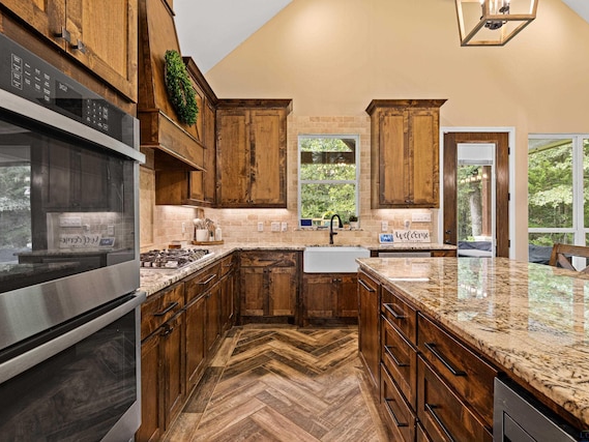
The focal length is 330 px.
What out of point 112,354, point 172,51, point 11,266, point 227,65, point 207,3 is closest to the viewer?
point 11,266

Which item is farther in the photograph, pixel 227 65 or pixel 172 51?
pixel 227 65

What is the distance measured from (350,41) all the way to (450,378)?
4.48 meters

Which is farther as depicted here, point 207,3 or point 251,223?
point 251,223

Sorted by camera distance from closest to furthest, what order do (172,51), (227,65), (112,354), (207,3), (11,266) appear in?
1. (11,266)
2. (112,354)
3. (172,51)
4. (207,3)
5. (227,65)

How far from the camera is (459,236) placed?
4493 millimetres

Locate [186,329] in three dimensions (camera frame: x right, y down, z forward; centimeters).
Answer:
(-67, 67, 205)

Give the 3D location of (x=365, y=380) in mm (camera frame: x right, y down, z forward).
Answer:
(549, 1222, 2533)

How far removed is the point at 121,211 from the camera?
1154 millimetres

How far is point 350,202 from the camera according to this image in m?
4.55

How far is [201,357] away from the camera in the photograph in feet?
7.86

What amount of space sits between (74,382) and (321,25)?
4776 millimetres

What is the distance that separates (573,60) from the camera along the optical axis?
450 centimetres

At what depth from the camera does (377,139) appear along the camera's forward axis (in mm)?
4135

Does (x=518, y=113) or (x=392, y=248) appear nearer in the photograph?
(x=392, y=248)

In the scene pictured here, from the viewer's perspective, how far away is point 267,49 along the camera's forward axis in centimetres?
442

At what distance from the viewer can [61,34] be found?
93 centimetres

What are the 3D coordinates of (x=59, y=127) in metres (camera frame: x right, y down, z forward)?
(-0.57, -0.23, 0.80)

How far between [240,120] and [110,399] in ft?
11.5

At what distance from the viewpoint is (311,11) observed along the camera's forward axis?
14.5 feet

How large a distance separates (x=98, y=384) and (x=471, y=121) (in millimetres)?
4922

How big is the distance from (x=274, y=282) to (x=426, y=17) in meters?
4.06

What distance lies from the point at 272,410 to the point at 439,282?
138cm
